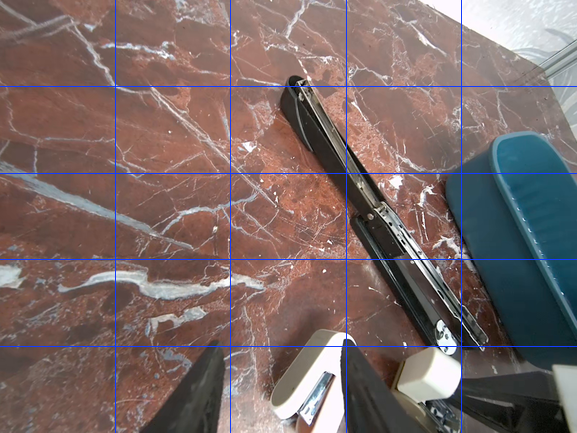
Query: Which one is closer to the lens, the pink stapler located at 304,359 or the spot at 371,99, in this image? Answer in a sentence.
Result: When the pink stapler located at 304,359 and the spot at 371,99 are compared by distance to the camera, the closer is the pink stapler located at 304,359.
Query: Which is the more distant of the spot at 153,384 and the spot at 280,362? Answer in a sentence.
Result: Between the spot at 153,384 and the spot at 280,362, the more distant from the lens is the spot at 280,362.
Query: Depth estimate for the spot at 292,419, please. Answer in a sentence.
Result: The picture puts the spot at 292,419 at a depth of 17.1 centimetres.
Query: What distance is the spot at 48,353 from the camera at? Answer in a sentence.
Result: The distance between the lens and the spot at 48,353 is 13.1 centimetres.
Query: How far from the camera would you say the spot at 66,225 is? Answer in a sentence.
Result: The spot at 66,225 has a depth from the camera of 15.1 centimetres.
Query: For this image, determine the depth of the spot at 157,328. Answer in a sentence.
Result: From where the picture was taken, the spot at 157,328 is about 15.4 centimetres away.
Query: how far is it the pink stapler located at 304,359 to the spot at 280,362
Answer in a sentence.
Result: The direct distance between the pink stapler located at 304,359 and the spot at 280,362 works out to 1.9 centimetres.
